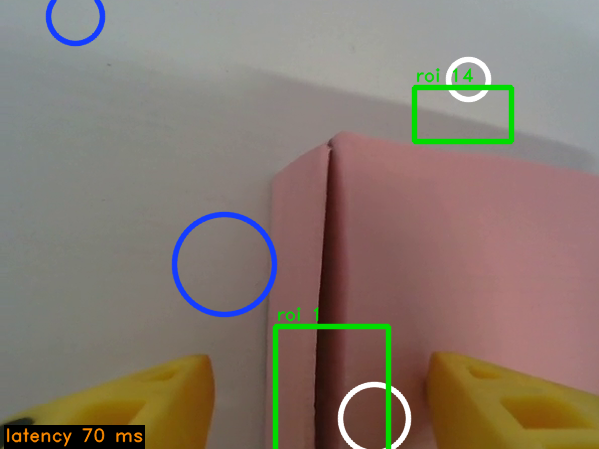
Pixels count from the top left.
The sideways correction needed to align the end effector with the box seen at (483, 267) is 0.043 m to the right.
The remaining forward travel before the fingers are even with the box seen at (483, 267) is 0.023 m.
